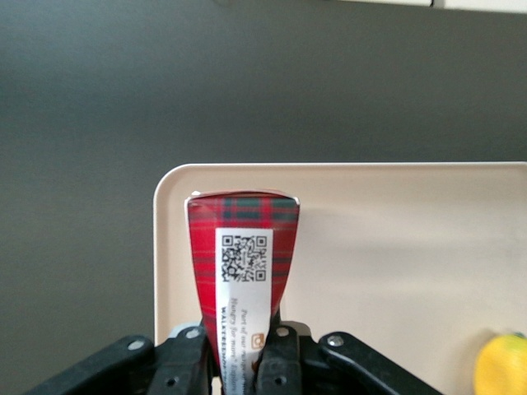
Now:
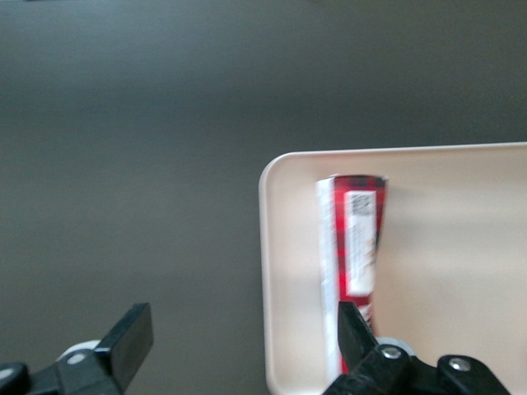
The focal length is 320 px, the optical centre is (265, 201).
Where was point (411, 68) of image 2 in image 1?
[323, 80]
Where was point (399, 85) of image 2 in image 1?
[311, 97]
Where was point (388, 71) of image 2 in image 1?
[300, 81]
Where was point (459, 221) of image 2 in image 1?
[372, 241]
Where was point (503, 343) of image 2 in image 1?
[415, 370]
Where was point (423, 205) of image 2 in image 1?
[335, 223]
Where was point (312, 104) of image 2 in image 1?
[219, 111]
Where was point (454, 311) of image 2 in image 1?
[368, 337]
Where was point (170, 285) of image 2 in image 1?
[43, 316]
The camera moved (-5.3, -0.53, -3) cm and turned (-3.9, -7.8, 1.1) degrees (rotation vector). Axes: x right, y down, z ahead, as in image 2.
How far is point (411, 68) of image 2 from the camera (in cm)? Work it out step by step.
Same point in image 1: (323, 80)
Lens distortion: small
Corrected for the turn = (323, 80) rotated by (3.9, 7.8, -1.1) degrees = (369, 48)
Parallax in x = 369 - 411 = -42 px
Pixels from centre = 369 - 265 = 104 px
Depth = (focal length * move right - pixels from centre * move ahead) / parallax = (320 * (-5.3) - 104 * (-3)) / (-42) = (-1696 - (-312)) / (-42) = -1384 / (-42) = 33.0 cm
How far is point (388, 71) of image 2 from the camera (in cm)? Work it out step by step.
Same point in image 1: (300, 81)
Lens distortion: small
Corrected for the turn = (300, 81) rotated by (3.9, 7.8, -1.1) degrees = (344, 51)
Parallax in x = 344 - 388 = -44 px
Pixels from centre = 344 - 265 = 79 px
Depth = (focal length * move right - pixels from centre * move ahead) / parallax = (320 * (-5.3) - 79 * (-3)) / (-44) = (-1696 - (-237)) / (-44) = -1459 / (-44) = 33.2 cm
